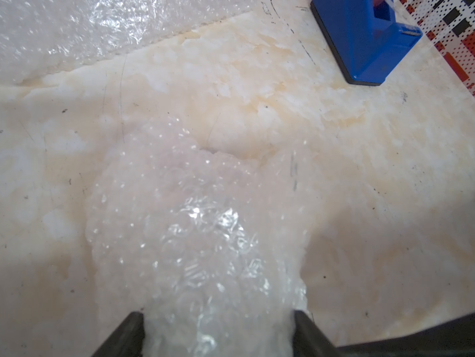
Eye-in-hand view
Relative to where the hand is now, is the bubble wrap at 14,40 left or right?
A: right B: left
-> B
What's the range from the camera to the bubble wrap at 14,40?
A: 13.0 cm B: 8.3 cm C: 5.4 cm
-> A
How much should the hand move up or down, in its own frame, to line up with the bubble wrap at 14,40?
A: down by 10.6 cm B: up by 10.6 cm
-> B
